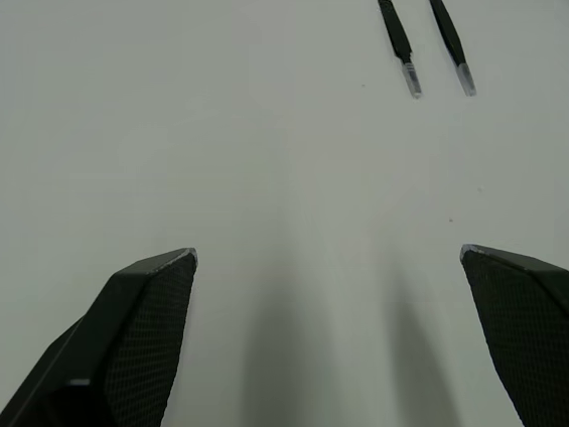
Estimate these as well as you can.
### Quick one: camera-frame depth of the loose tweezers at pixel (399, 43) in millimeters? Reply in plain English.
The picture puts the loose tweezers at pixel (399, 43) at a depth of 221 millimetres.

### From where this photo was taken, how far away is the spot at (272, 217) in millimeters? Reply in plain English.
From where the picture was taken, the spot at (272, 217) is about 148 millimetres away.

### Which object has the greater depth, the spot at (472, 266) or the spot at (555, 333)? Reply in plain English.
Of the spot at (472, 266) and the spot at (555, 333), the one sitting further away is the spot at (472, 266).

